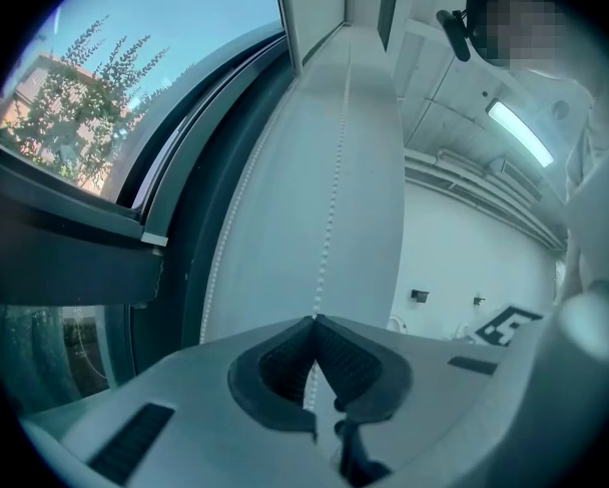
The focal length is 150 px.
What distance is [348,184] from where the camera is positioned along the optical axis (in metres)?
0.178

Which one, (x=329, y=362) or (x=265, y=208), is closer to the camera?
(x=329, y=362)

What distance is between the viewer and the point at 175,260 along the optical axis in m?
0.149

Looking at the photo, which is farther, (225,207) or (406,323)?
(406,323)

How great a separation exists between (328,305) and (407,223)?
1853mm

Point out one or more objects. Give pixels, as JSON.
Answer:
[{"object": "bead chain", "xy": [334, 191]}]

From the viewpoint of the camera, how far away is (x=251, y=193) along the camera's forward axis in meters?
0.192

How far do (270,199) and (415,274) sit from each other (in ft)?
6.032

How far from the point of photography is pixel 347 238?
166mm

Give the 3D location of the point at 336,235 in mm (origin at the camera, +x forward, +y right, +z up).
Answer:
(168, 36, 9)

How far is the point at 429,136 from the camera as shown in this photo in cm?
117.1

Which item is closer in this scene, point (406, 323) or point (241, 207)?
point (241, 207)

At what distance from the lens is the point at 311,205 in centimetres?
17.8

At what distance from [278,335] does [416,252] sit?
6.283 feet

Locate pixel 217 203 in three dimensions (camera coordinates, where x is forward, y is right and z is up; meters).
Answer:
(0.171, -0.108, 0.050)

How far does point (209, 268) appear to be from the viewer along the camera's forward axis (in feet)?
0.549

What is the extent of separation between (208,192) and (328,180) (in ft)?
0.491

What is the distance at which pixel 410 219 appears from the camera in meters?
1.563
